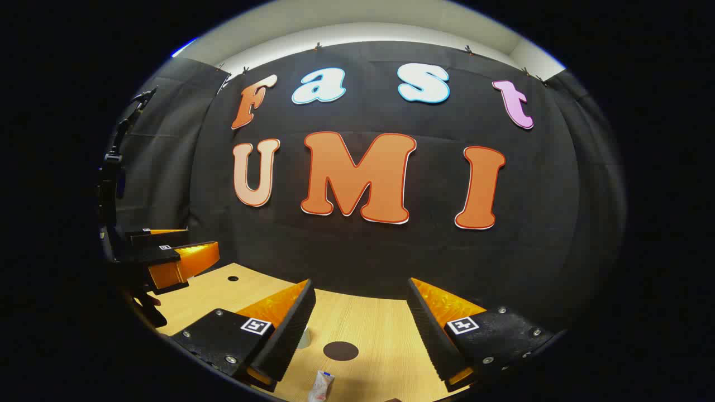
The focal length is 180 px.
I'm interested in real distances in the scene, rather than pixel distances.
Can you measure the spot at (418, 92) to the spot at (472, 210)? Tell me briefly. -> Close to 48 cm.
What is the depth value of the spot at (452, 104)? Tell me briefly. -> 46 cm.
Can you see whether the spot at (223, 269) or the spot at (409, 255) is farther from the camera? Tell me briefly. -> The more distant is the spot at (223, 269).
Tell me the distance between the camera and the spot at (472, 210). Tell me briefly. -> It's about 47 cm away.
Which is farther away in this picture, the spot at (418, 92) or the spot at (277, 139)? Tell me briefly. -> the spot at (277, 139)
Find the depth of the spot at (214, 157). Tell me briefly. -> Approximately 62 cm.
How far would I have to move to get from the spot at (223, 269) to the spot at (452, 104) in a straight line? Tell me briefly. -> About 125 cm.
